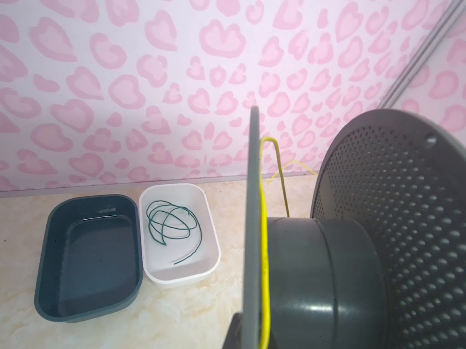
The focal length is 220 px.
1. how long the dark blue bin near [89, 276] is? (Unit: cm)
About 25.1 cm.
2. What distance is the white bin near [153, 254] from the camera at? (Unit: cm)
About 52.8 cm.
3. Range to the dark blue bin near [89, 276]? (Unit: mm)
About 467 mm.
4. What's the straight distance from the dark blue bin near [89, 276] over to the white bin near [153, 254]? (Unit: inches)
About 5.0 in.
